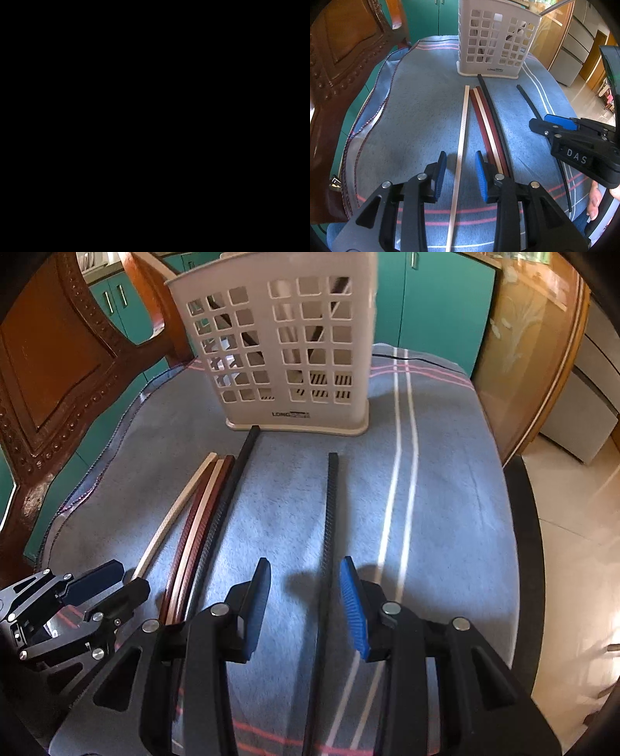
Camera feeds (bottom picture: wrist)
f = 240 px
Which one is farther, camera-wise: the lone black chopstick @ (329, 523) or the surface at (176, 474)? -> The farther one is the surface at (176, 474).
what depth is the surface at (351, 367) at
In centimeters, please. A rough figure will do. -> It's 13 centimeters away.
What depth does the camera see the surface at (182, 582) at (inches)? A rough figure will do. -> The depth is 5 inches.
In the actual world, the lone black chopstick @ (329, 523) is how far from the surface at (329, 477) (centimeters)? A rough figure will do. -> ~3 centimeters
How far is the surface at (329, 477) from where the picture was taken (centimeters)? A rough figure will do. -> 15 centimeters from the camera.
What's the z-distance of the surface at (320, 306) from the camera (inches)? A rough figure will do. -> Maybe 4 inches.
